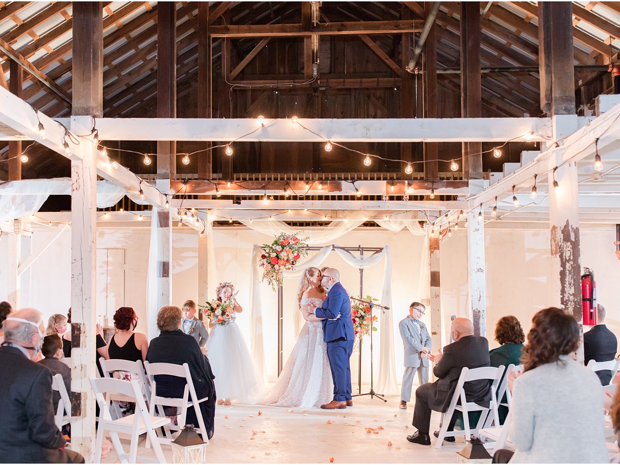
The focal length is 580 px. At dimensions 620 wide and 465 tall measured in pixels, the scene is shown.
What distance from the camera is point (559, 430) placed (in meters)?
2.65

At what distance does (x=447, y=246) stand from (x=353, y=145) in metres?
3.49

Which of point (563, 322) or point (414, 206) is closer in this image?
point (563, 322)

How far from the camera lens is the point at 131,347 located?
6.29m

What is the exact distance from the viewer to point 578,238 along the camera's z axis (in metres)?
5.26

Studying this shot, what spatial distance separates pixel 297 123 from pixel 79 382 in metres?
3.17

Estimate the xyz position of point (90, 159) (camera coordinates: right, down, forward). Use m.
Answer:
(-2.09, -0.70, 5.62)

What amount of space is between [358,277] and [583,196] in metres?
5.59

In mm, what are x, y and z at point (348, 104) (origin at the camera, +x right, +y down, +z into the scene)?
(964, -3194, 14527)

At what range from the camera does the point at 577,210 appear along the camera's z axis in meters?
5.22

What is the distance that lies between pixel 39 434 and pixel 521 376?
2580mm

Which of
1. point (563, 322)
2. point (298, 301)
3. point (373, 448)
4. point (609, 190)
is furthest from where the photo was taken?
point (298, 301)

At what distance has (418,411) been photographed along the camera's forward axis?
256 inches

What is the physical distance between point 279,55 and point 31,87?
19.4 ft

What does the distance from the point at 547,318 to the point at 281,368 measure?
9429 mm

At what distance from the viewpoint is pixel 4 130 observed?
501 centimetres

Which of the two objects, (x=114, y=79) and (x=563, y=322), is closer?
(x=563, y=322)

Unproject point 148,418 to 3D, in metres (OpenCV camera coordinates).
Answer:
(-1.36, 1.57, 4.94)

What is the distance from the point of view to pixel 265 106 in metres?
14.6

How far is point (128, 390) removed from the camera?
4.78 metres

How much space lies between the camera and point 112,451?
6106mm

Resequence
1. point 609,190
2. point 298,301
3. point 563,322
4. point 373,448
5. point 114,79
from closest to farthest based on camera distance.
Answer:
1. point 563,322
2. point 373,448
3. point 609,190
4. point 298,301
5. point 114,79

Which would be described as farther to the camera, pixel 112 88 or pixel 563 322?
pixel 112 88
